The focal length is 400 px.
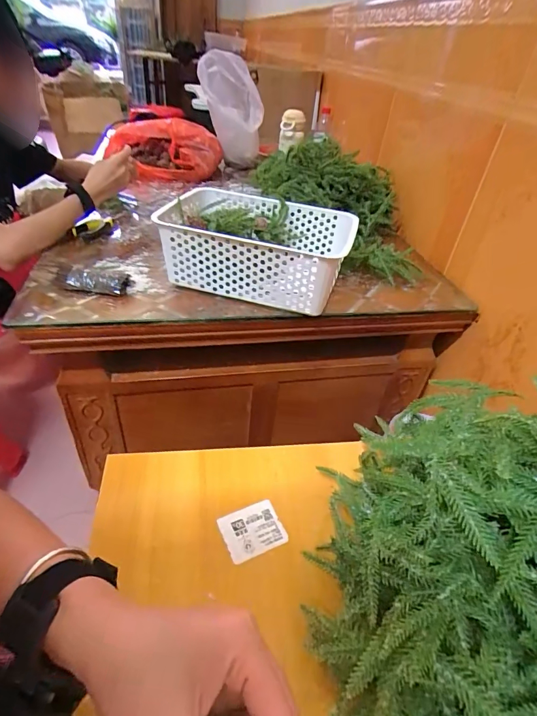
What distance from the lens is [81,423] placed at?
0.76 metres

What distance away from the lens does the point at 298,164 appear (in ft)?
3.21

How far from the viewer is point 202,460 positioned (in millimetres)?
442

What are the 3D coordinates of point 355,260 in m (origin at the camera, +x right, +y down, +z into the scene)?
(0.175, -0.196, 0.798)

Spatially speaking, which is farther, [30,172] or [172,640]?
[30,172]

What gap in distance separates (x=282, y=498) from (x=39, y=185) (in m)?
2.05

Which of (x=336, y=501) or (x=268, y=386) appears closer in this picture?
(x=336, y=501)

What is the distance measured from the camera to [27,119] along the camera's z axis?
2.583 feet

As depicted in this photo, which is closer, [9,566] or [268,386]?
[9,566]

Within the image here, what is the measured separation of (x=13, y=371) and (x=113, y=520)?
47.02 inches

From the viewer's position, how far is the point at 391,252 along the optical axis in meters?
0.82

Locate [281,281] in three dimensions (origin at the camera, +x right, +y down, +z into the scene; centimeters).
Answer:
(2.0, -12.0, 62.0)

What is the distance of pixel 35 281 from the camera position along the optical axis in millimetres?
661

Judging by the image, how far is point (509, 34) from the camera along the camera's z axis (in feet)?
2.12

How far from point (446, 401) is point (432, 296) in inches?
15.95

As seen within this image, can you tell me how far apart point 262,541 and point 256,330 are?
35.5 centimetres

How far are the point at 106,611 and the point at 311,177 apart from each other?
3.080 ft

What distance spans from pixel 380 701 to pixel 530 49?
86.0 cm

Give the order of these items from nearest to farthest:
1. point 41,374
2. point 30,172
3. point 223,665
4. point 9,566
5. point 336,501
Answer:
point 223,665 → point 9,566 → point 336,501 → point 30,172 → point 41,374

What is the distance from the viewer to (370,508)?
0.35 m

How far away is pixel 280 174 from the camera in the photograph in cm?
102.6

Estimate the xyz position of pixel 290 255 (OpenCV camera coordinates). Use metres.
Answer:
(0.032, -0.149, 0.578)

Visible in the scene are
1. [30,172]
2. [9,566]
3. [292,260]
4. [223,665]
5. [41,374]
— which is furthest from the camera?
[41,374]
